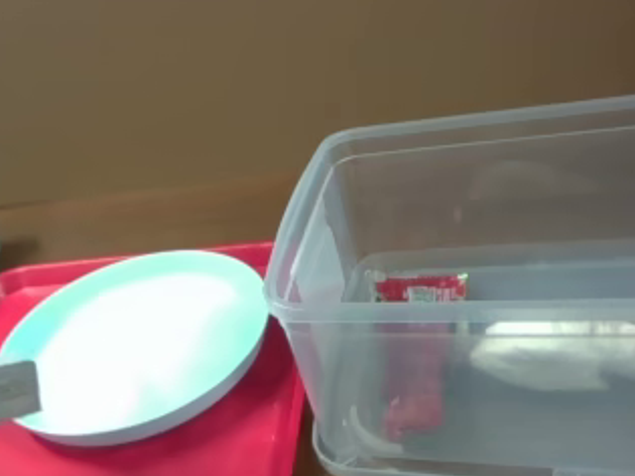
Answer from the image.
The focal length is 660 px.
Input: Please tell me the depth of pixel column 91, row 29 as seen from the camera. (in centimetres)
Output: The distance between the lens and pixel column 91, row 29 is 57.6 cm.
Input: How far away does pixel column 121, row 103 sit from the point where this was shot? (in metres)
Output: The camera is separated from pixel column 121, row 103 by 0.610 m.
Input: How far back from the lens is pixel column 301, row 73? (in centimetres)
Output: The range from the camera to pixel column 301, row 73 is 58.1 cm.
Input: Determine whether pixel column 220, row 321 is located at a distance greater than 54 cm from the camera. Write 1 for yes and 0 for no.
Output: 0
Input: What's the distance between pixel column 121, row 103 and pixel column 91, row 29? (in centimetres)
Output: Measured in 3D, the distance from pixel column 121, row 103 to pixel column 91, row 29 is 7.2 cm.
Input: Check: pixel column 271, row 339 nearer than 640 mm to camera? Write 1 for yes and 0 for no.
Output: 1
